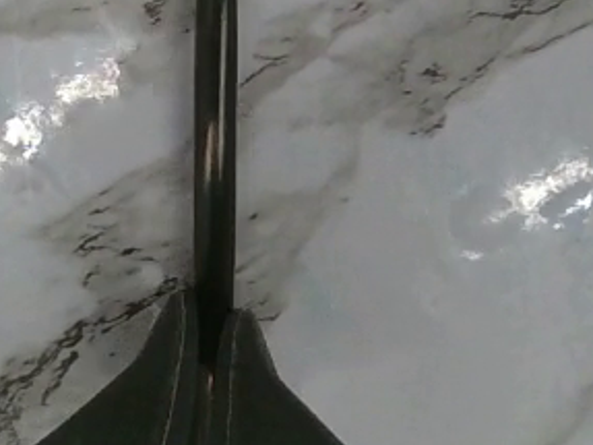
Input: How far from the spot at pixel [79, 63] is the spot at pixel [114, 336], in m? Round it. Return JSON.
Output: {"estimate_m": 0.05}
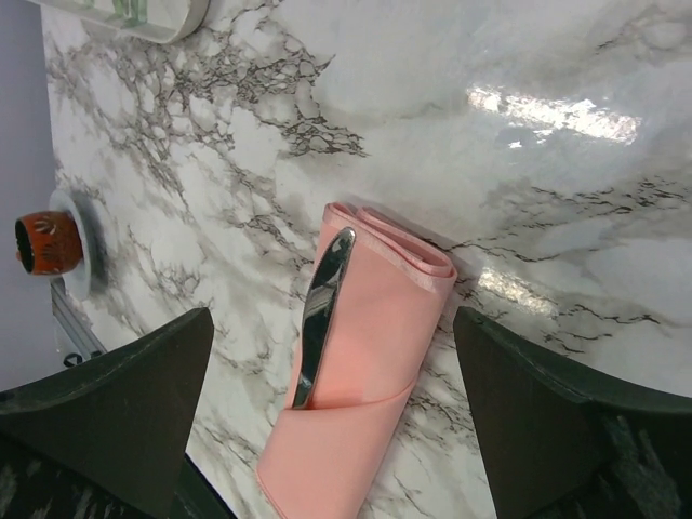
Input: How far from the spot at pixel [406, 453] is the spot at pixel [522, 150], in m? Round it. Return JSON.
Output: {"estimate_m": 0.18}
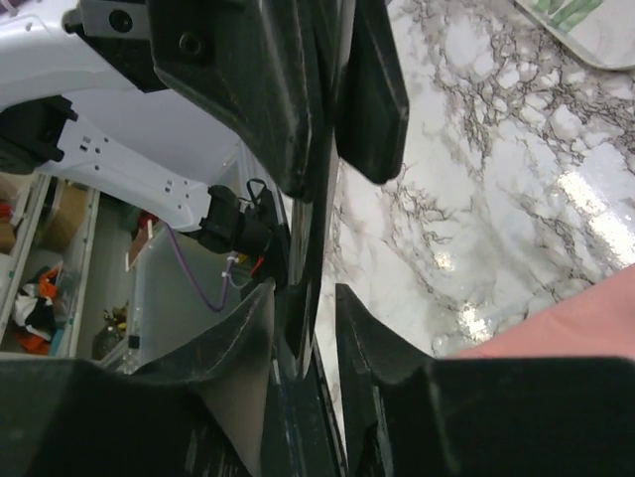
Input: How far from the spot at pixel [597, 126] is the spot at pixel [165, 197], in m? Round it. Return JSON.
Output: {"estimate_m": 0.47}
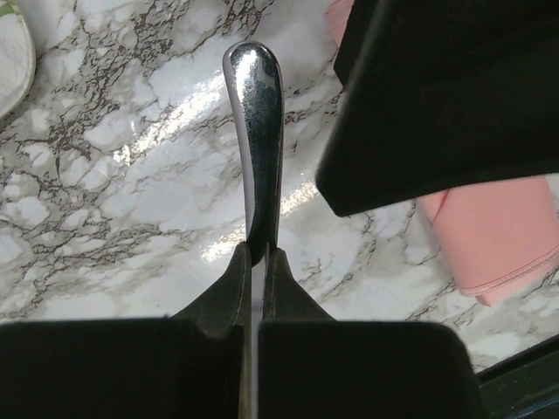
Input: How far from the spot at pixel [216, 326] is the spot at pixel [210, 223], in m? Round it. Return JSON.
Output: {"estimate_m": 0.20}
